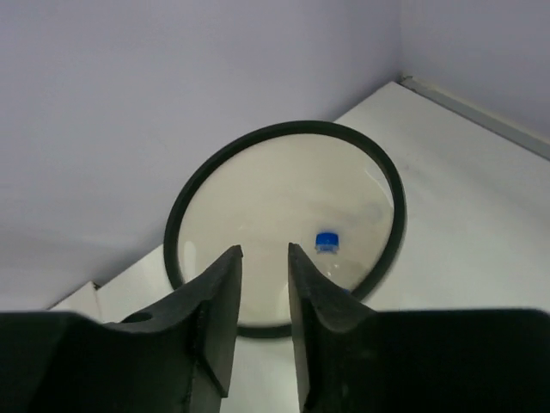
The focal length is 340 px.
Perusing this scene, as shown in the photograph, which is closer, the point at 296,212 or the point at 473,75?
the point at 296,212

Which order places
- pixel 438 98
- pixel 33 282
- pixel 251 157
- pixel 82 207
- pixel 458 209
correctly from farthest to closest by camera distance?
pixel 438 98
pixel 33 282
pixel 82 207
pixel 458 209
pixel 251 157

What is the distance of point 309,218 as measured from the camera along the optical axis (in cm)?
39.1

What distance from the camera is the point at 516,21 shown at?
43.9 cm

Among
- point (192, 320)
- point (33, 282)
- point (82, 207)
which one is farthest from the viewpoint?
point (33, 282)

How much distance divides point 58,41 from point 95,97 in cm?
7.2

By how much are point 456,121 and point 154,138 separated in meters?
0.490

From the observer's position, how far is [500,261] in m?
0.416

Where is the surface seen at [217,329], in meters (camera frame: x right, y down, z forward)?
(-0.016, 0.032, 0.091)

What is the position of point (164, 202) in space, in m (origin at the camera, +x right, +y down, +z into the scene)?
(-0.196, -0.011, 0.592)

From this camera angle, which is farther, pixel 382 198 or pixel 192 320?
pixel 382 198

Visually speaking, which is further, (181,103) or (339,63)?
(339,63)

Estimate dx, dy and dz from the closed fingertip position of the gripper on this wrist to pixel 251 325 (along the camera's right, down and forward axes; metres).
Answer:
(-0.011, 0.055, 0.068)

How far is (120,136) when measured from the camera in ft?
1.582

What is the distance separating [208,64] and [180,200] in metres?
0.272

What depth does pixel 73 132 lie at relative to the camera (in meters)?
0.448

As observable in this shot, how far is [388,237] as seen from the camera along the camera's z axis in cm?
21.9

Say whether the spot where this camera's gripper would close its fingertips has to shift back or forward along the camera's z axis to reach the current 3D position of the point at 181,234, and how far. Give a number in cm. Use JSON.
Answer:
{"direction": "forward", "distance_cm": 14.2}

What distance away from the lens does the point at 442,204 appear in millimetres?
483

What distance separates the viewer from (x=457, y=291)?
0.412 m

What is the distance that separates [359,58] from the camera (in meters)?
0.613

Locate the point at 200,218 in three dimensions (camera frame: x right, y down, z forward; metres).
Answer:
(-0.069, 0.009, 0.309)

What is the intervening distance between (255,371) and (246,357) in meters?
0.022

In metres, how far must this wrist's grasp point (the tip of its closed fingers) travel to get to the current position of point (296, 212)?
0.231

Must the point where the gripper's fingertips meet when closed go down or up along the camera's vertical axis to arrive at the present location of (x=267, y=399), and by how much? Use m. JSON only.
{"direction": "down", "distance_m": 0.211}

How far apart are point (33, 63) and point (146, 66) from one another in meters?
0.124

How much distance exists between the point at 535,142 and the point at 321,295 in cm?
57.2
